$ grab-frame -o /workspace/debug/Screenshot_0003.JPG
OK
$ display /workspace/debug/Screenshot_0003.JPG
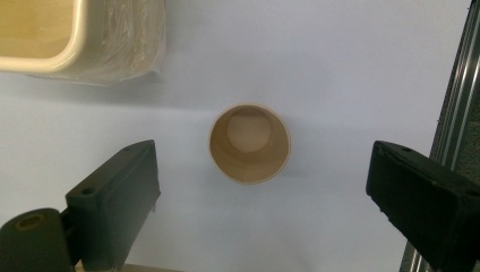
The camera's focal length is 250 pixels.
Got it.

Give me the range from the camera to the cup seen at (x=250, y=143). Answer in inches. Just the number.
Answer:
11.5
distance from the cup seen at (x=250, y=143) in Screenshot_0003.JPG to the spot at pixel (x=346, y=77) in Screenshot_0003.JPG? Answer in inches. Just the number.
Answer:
5.2
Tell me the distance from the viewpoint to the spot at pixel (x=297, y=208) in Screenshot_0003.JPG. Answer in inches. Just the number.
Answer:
12.2
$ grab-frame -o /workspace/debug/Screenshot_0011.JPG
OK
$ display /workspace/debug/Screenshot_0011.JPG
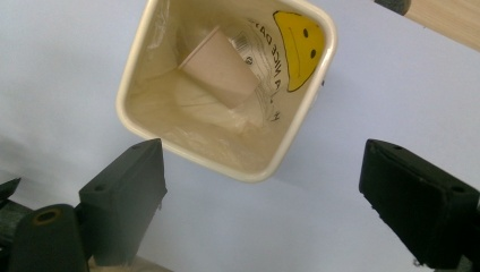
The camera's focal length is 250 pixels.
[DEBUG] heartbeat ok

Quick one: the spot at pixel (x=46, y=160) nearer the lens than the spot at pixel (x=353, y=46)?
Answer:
No
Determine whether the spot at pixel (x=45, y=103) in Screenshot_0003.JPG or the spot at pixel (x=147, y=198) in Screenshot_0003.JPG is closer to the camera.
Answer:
spot at pixel (x=147, y=198) in Screenshot_0003.JPG
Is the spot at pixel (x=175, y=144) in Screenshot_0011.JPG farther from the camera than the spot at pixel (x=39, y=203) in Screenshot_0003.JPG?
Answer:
No
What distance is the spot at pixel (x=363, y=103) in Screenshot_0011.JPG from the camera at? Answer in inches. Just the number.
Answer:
13.3
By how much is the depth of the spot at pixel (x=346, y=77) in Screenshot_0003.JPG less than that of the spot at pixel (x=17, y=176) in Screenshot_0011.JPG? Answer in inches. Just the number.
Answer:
4.5
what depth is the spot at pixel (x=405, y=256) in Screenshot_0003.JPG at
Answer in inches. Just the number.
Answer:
12.4
